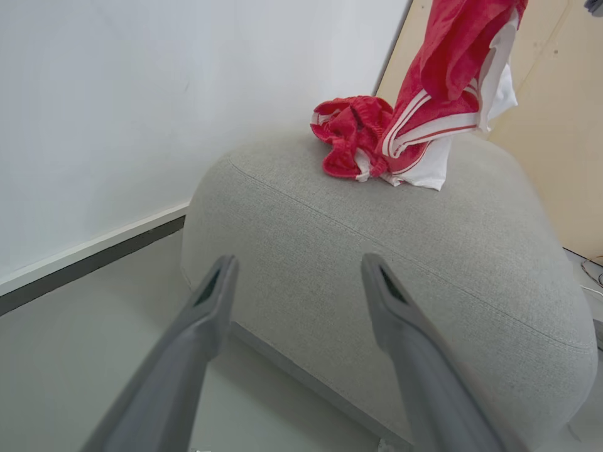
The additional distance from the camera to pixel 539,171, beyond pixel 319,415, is 85.2 cm.
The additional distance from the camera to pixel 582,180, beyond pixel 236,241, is 86.9 cm.
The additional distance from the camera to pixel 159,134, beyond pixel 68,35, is 20.2 cm.
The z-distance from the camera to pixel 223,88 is 67.1 cm.
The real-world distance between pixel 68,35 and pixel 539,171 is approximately 163.7 cm.
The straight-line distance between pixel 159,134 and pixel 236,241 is 32.0 cm.
